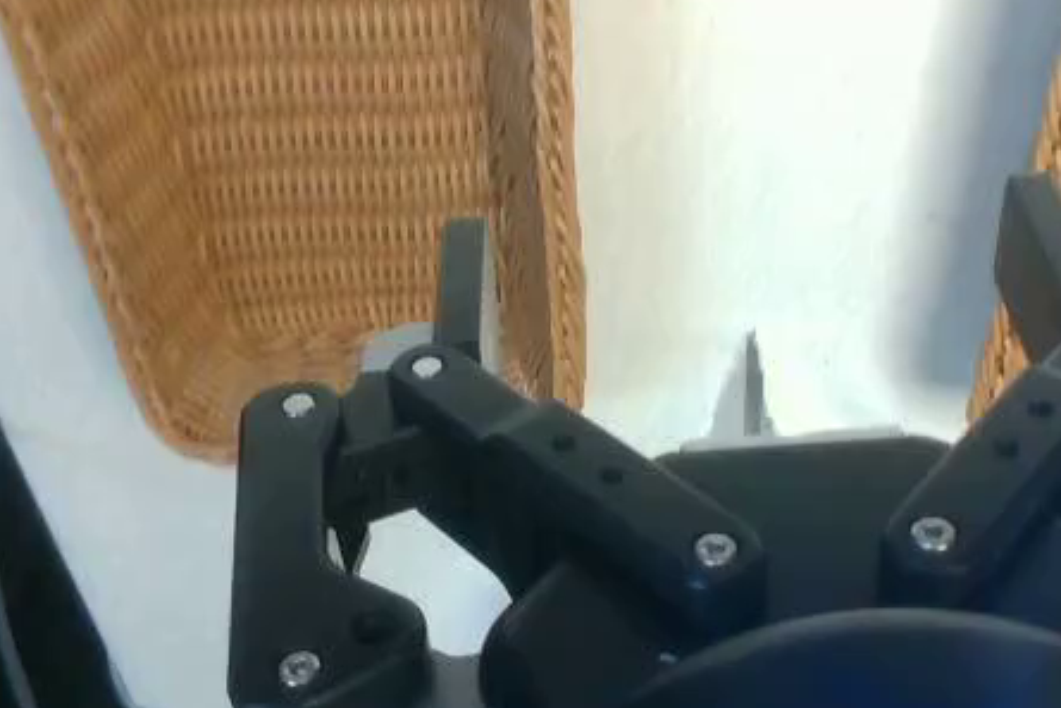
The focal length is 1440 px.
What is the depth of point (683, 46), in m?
0.592
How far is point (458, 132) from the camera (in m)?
0.607
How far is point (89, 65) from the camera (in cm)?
54.9
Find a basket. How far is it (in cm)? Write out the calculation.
Pixel: (287, 39)
Opposite edges: (47, 146), (571, 119)
Size in the image = √((571 − 47)² + (146 − 119)²) = 525 px
True size ≈ 19.7 cm
Distance from the camera = focal length × true size ÷ size in the image = 1440 × 19.7 ÷ 525 = 54.0 cm
